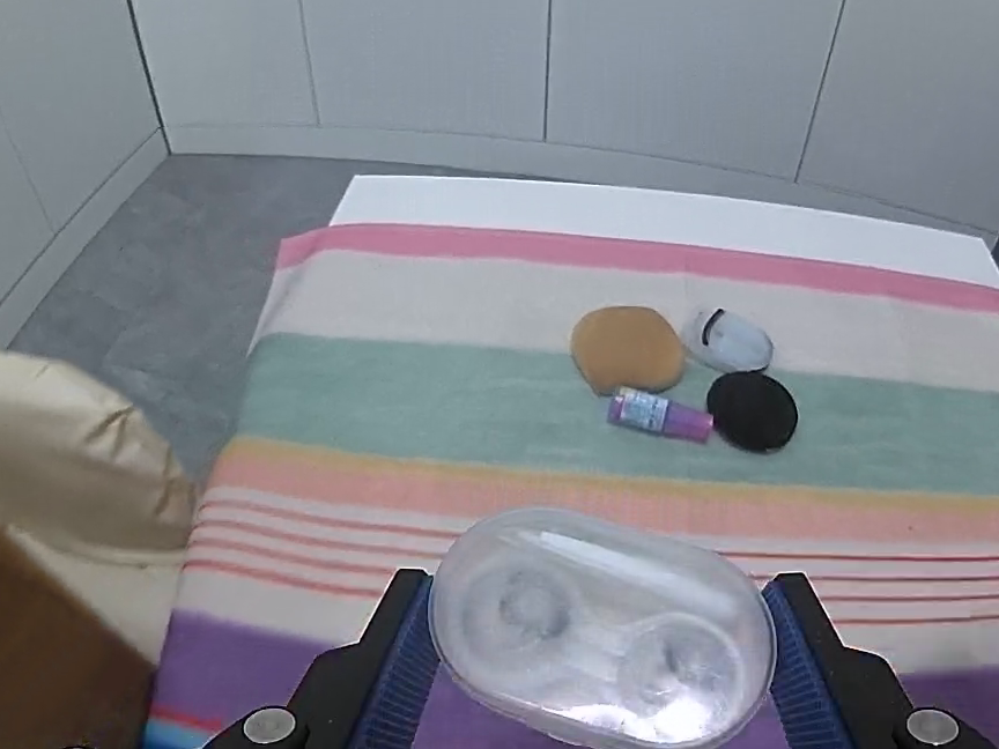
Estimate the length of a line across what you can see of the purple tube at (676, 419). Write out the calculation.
True span ≈ 5.8 cm
Edges: (608, 404), (713, 428)
Span in pixels = √((713 − 608)² + (428 − 404)²) = 108 px
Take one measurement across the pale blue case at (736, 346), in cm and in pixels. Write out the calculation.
True span ≈ 5.3 cm
Edges: (691, 324), (770, 364)
Span in pixels = √((770 − 691)² + (364 − 324)²) = 89 px
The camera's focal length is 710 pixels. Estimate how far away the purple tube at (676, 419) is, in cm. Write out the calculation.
Depth = focal length × true span / span in pixels = 710 × 5.8 / 108 = 38.1 cm
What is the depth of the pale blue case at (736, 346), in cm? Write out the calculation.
Depth = focal length × true span / span in pixels = 710 × 5.3 / 89 = 42.3 cm
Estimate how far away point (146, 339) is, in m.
1.004
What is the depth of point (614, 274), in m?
0.468
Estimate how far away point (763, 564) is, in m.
0.342
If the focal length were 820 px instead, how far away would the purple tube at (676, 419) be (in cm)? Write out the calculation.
Depth = focal length × true span / span in pixels = 820 × 5.8 / 108 = 44.0 cm
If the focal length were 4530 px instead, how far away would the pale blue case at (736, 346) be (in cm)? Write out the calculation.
Depth = focal length × true span / span in pixels = 4530 × 5.3 / 89 = 269.8 cm
